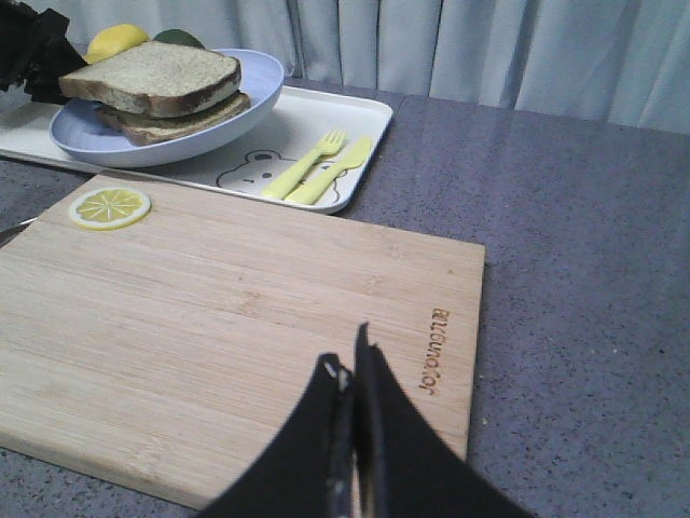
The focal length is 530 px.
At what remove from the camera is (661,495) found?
0.872ft

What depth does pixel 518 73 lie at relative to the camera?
69.3 cm

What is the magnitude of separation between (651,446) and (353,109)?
484 millimetres

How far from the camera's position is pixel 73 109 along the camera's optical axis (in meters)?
0.530

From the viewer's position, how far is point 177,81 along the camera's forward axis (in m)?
0.487

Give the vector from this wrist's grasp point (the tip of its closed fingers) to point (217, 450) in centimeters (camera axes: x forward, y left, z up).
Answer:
(13.7, 6.2, -6.5)

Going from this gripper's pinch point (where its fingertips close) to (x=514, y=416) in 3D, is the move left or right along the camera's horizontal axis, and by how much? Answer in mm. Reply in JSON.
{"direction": "right", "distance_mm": 94}

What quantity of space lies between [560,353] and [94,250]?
1.051ft

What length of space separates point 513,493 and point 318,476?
9.05 inches

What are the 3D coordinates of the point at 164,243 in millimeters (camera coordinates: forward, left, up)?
(385, 128, 2)

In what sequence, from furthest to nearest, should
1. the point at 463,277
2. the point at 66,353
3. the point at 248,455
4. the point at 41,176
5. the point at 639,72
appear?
the point at 639,72
the point at 41,176
the point at 463,277
the point at 66,353
the point at 248,455

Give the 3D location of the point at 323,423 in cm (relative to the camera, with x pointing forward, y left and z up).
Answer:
(8.3, 0.3, -2.8)

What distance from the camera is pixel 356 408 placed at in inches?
3.67

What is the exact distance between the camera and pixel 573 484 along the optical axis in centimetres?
26.9

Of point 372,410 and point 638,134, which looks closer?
point 372,410

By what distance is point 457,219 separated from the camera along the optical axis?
469mm

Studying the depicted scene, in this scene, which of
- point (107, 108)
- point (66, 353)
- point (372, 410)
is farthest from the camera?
point (107, 108)

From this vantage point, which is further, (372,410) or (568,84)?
(568,84)

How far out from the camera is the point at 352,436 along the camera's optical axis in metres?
0.093

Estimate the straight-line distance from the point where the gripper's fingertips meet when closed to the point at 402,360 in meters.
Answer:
0.194

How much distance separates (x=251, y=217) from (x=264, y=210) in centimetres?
1.4

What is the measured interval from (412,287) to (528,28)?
46.1cm

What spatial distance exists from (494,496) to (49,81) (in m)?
0.557

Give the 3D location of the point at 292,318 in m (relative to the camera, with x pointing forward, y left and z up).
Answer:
(0.329, 0.030, -0.045)

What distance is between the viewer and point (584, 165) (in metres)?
0.579

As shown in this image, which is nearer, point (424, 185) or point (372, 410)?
point (372, 410)

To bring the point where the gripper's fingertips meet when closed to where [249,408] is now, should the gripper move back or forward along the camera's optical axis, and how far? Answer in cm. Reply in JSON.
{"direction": "forward", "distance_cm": 15.7}
